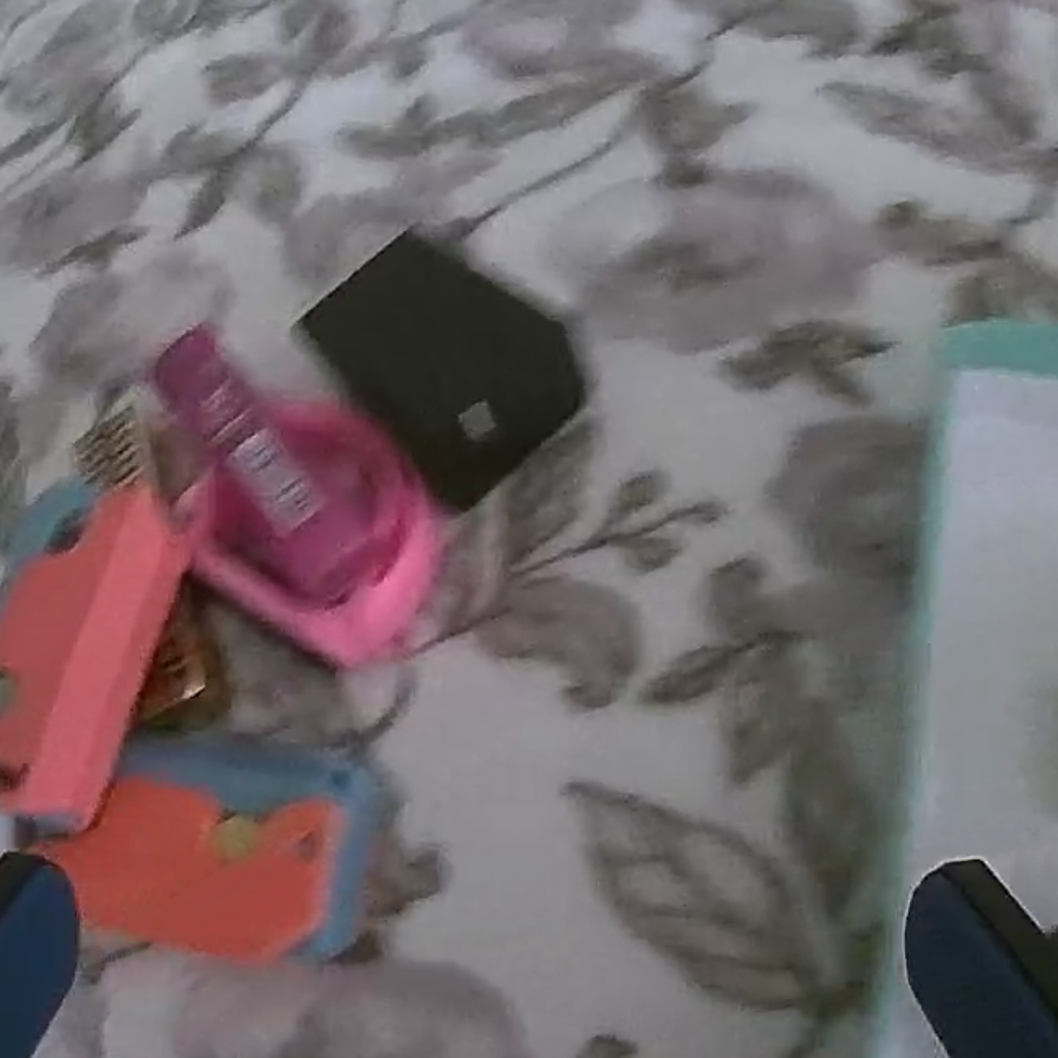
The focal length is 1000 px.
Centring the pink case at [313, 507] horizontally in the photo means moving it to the right.
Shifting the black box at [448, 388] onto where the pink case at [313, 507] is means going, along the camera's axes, 0.027m to the left, 0.024m down and 0.001m back.
